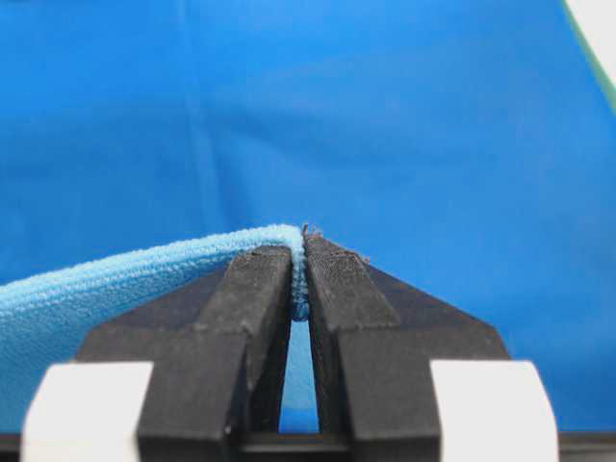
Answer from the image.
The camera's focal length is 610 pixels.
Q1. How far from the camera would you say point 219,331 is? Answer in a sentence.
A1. It's roughly 9.2 centimeters from the lens.

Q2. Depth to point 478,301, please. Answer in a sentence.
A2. It's roughly 31.0 centimeters from the lens.

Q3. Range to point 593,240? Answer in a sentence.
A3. It's about 32.2 centimeters away.

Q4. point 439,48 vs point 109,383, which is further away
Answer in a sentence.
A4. Point 439,48 is further away.

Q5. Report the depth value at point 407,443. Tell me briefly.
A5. Roughly 7.0 centimeters from the viewpoint.

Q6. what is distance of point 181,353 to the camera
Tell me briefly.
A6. Maybe 8.5 centimeters.

